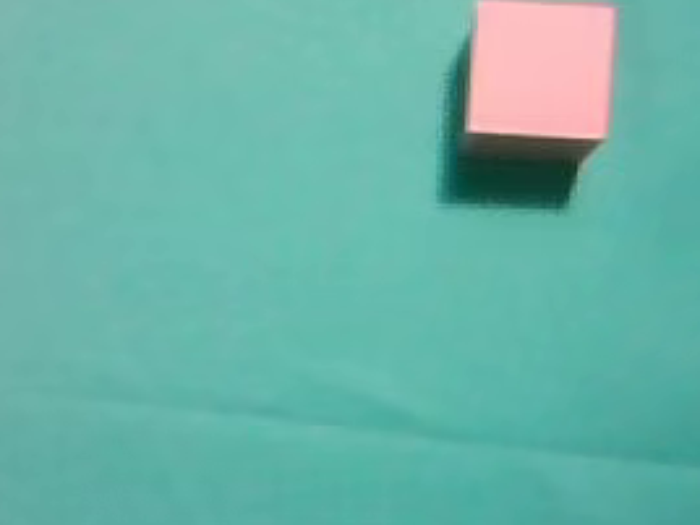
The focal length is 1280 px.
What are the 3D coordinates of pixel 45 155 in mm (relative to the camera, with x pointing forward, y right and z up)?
(308, -71, 25)

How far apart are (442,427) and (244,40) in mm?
103

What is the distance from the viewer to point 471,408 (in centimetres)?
29.7

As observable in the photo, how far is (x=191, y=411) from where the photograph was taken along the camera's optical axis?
0.300m

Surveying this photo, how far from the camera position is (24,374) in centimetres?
30.2

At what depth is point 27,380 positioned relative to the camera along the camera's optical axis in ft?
0.991

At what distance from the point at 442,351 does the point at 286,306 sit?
3.8 cm

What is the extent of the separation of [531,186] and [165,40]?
0.305ft

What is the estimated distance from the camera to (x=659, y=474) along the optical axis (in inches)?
11.60

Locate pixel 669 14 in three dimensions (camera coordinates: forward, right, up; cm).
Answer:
(30.6, 7.6, 5.9)

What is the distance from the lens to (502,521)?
0.294m

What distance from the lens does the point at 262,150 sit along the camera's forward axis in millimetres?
306

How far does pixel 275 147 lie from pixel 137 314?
51mm

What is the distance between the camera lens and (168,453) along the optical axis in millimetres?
299

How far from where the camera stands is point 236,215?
1.000ft

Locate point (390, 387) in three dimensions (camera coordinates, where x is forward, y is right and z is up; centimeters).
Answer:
(29.8, 0.9, -2.9)

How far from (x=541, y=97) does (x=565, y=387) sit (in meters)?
0.069

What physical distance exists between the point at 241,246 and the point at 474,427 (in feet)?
0.227
